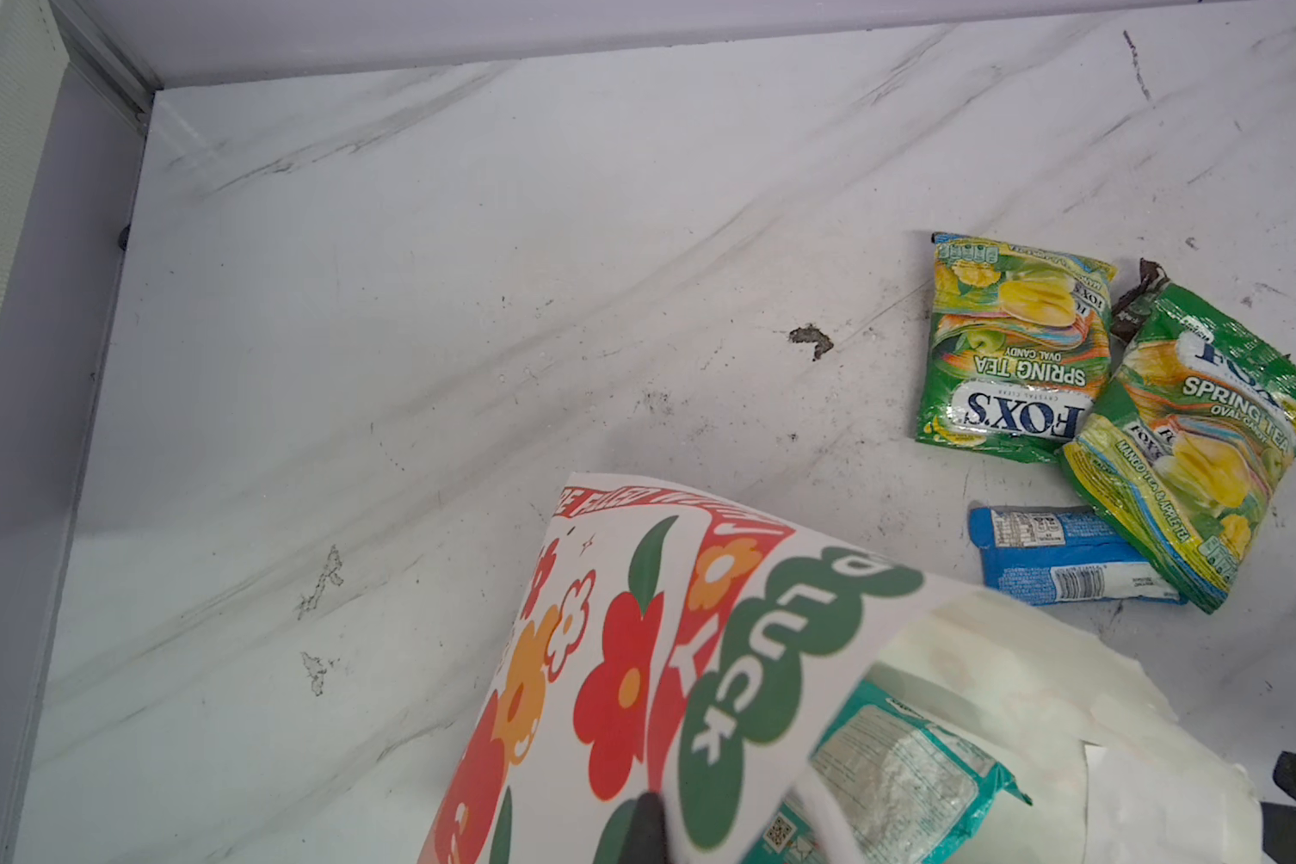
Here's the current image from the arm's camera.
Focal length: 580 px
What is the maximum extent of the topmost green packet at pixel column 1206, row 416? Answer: 16 cm.
